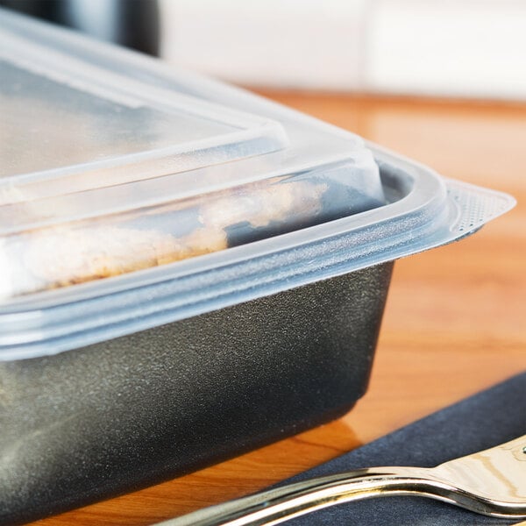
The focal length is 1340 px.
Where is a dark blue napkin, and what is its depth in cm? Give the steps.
Location: (429, 451)
Edge pixels: (290, 525), (525, 401)
Apparent size = sqrt((525 - 290)^2 + (525 - 401)^2) = 266 px
True size: about 9.5 cm
Depth = focal length * true size / apparent size = 1340 * 9.5 / 266 = 47.9 cm
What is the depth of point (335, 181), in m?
0.470
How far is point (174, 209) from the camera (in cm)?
43.7
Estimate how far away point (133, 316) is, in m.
0.397
